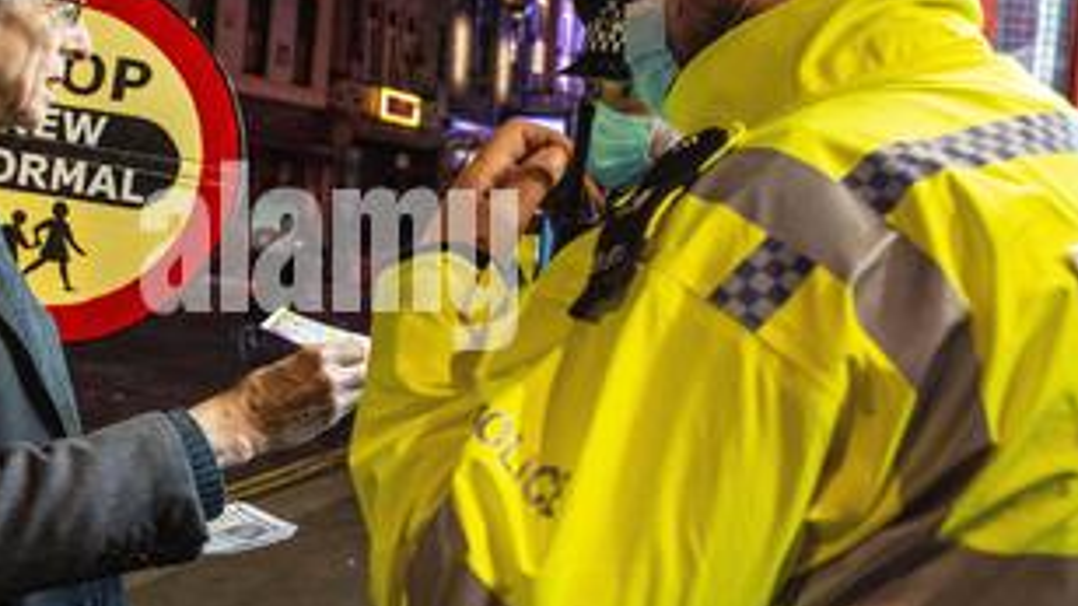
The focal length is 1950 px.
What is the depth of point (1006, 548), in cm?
124.0
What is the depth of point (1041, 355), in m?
1.207
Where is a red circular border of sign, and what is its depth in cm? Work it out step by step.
Pixel: (211, 131)
Edge pixels: (141, 320), (176, 12)
Size in the image = sqrt((176 - 141)^2 + (320 - 12)^2) = 310 px
Actual size ≈ 32.1 cm
Distance from the camera = focal length * actual size / size in the image = 1950 * 32.1 / 310 = 201.9 cm
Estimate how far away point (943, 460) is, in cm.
121.8
